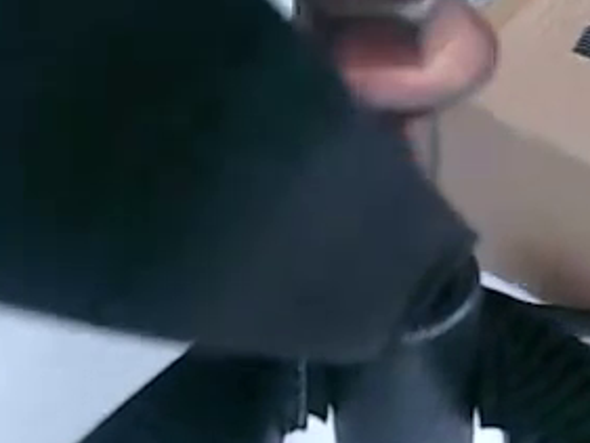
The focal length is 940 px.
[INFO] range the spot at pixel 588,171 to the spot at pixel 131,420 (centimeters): 15.9
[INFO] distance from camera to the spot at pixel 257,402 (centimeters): 10.9
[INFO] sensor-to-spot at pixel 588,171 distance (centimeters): 23.3
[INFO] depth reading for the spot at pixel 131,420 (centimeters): 10.8
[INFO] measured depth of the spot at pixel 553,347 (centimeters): 11.9
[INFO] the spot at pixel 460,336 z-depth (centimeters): 11.9
